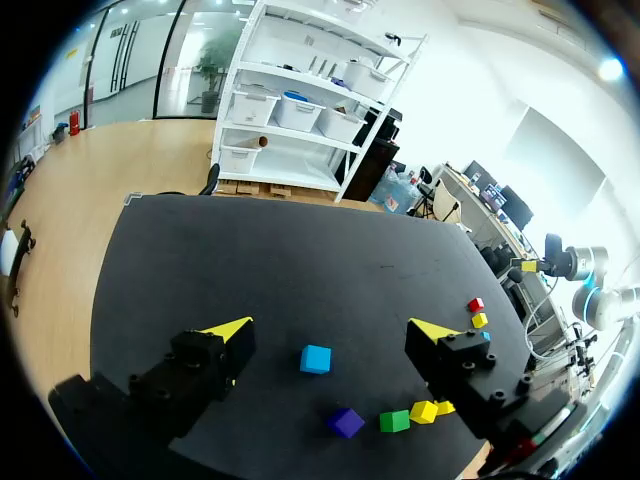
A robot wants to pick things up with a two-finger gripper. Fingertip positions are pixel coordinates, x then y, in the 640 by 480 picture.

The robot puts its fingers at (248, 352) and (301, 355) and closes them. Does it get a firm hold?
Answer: No

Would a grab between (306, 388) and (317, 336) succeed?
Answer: Yes

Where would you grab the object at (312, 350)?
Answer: [[291, 358], [331, 364]]

